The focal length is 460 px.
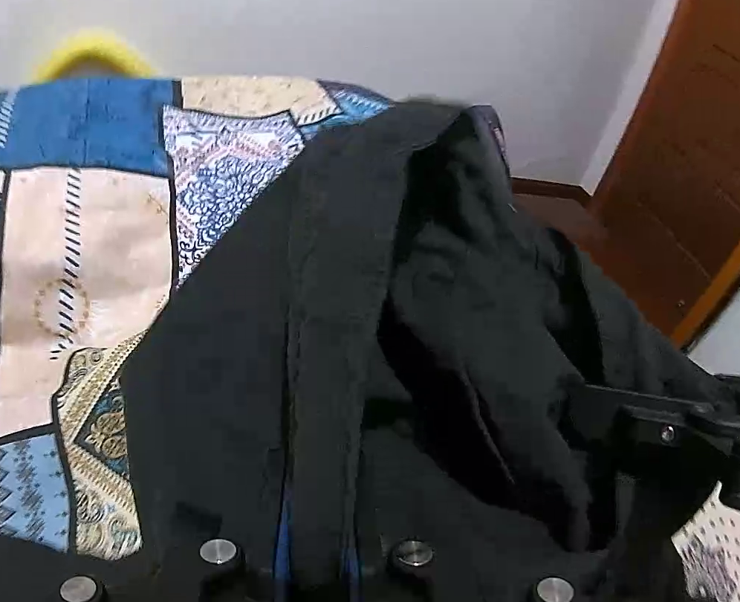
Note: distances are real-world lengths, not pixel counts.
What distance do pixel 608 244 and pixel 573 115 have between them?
1.951 ft

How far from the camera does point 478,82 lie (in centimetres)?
148.3

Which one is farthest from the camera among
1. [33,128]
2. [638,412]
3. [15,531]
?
[33,128]

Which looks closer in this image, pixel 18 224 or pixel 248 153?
pixel 18 224

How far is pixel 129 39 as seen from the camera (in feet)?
3.100

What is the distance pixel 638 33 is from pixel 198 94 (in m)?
1.980

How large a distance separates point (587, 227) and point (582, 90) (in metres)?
0.628

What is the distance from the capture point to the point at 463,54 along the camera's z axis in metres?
1.374

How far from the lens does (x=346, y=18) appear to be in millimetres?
1155

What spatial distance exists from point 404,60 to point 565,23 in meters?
0.704

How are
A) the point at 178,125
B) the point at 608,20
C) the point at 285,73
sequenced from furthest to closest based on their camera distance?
1. the point at 608,20
2. the point at 285,73
3. the point at 178,125

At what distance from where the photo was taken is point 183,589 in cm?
6.0

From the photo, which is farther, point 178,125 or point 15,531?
point 178,125

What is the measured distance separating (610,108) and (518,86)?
614 mm

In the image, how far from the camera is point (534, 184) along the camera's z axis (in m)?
1.968

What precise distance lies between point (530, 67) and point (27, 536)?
186.5 cm

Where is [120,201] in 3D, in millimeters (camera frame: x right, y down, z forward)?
(-230, -100, 376)

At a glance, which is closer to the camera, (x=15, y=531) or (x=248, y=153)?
(x=15, y=531)

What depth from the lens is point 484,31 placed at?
133.4 centimetres

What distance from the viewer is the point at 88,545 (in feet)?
0.712

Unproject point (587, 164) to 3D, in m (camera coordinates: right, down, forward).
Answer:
(1.086, -0.692, 2.018)

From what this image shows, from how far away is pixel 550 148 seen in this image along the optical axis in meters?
1.852

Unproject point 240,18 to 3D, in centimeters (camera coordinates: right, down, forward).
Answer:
(-32.4, -78.4, 103.8)
